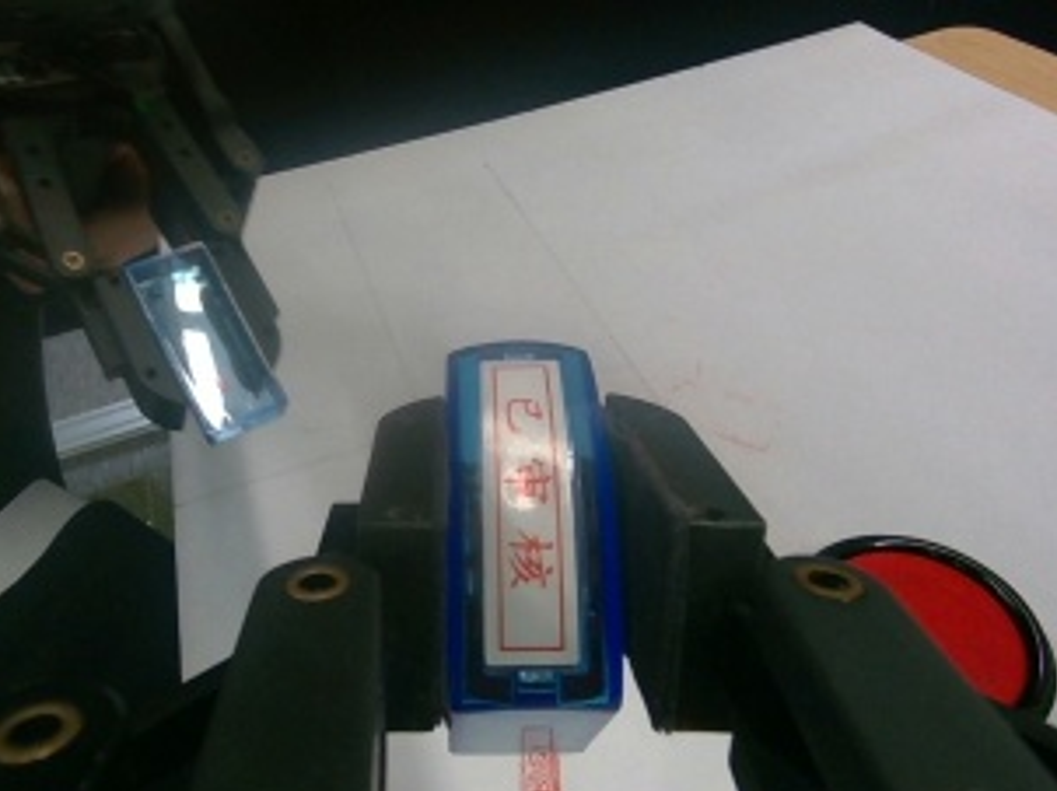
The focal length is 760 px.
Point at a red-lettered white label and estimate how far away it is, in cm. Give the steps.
Pixel: (526, 446)
Edge pixels: (528, 361), (532, 666)
Span in pixels = √((532 - 528)² + (666 - 361)²) = 305 px
True span ≈ 3.7 cm
Distance = focal length · true span / span in pixels = 760 · 3.7 / 305 = 9.2 cm
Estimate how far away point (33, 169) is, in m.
0.198
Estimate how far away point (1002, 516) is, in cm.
25.6
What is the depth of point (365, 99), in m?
0.591
